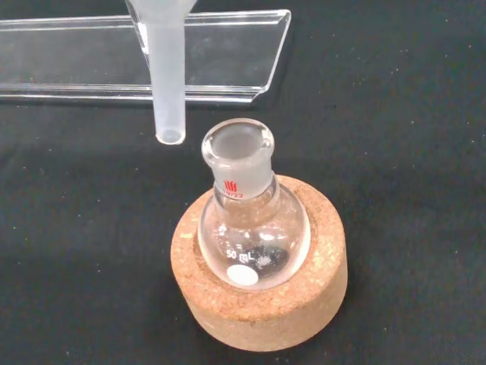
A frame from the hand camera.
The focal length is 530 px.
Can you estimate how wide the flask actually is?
about 4 centimetres

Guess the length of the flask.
about 7 centimetres

